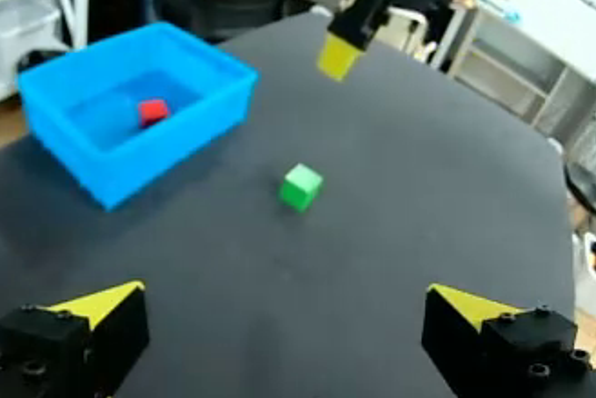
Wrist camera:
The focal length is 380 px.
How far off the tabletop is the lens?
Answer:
about 288 millimetres
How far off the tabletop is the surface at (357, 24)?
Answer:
about 213 millimetres
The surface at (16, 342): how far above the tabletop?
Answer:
about 205 millimetres
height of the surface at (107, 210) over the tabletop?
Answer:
about 0 millimetres
